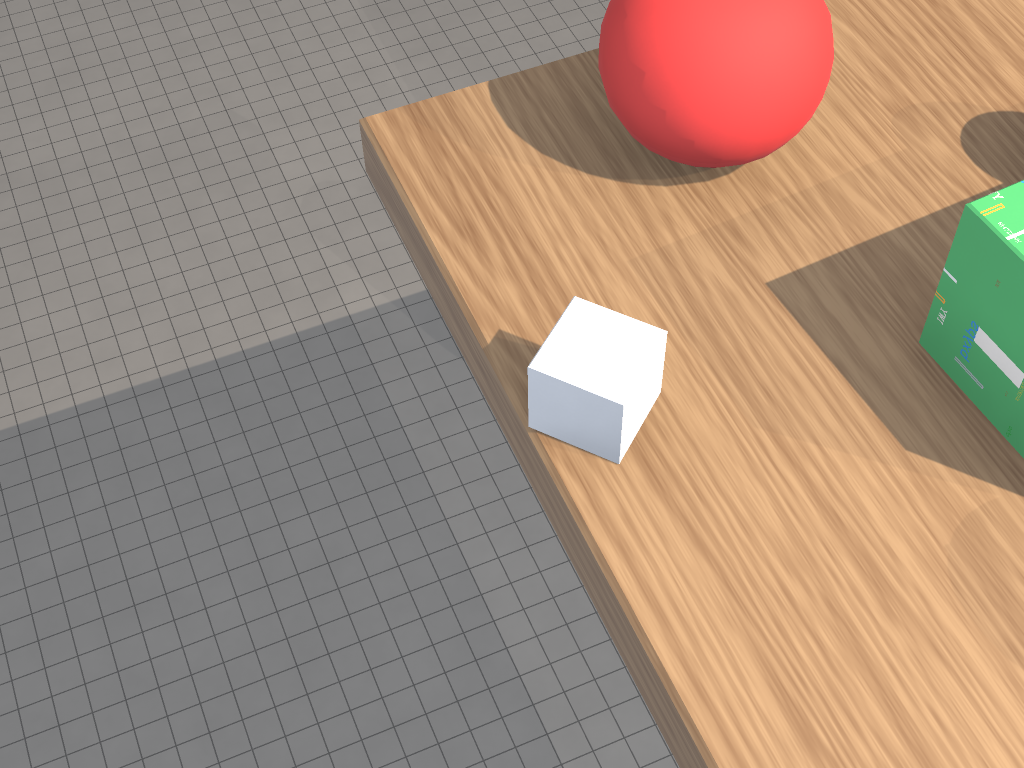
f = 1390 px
Which has the larger depth value, the block at (596, 379) or the surface at (497, 677)? Answer: the surface at (497, 677)
What's the camera's distance to the surface at (306, 510)? A rough figure will do. Answer: 1470 mm
I need to know if the surface at (812, 397) is closer than 300 mm to the camera. Answer: no
Which is closer: the surface at (814, 92), the surface at (425, 49)? Answer: the surface at (814, 92)
